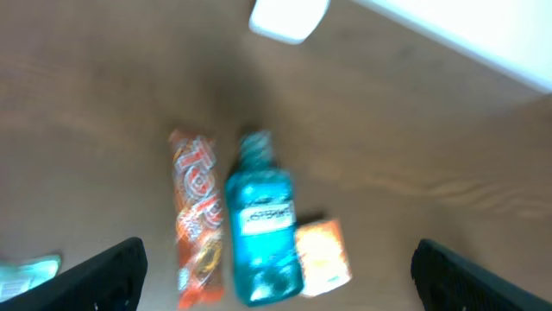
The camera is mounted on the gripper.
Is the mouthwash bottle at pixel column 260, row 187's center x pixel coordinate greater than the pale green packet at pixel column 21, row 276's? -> Yes
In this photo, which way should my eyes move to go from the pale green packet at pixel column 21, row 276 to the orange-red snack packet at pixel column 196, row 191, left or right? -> Right
